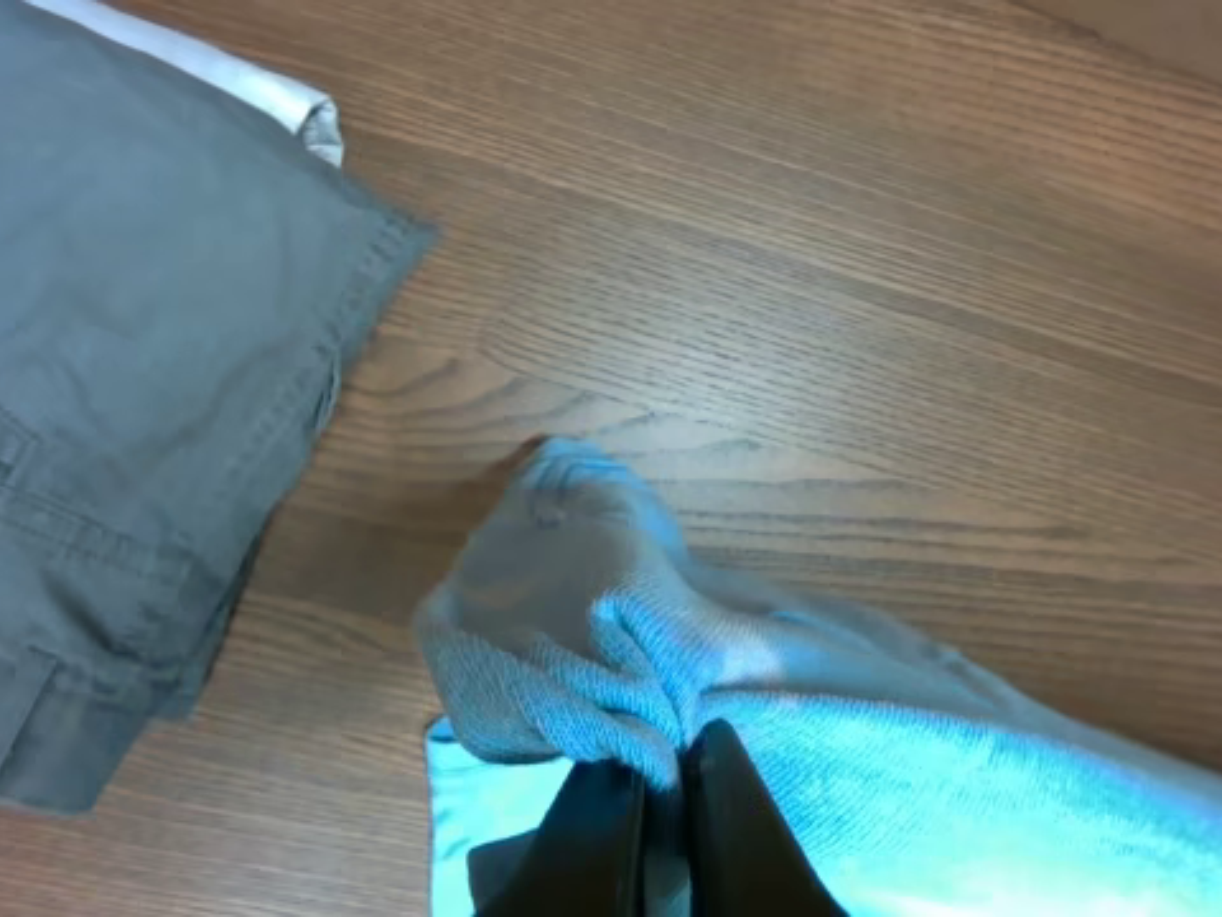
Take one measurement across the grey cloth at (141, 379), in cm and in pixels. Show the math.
Real span ≈ 24.5 cm
Edge pixels: (141, 54), (141, 729)
Apparent span = 729 − 54 = 675 px
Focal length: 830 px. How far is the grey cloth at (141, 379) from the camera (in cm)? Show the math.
Distance from the camera = focal length × real span ÷ apparent span = 830 × 24.5 ÷ 675 = 30.1 cm
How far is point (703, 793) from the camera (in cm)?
7.3
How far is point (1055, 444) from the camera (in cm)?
43.4
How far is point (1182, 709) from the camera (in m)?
0.452
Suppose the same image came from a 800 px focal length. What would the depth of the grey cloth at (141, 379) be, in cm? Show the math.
Distance from the camera = focal length × real span ÷ apparent span = 800 × 24.5 ÷ 675 = 29.0 cm
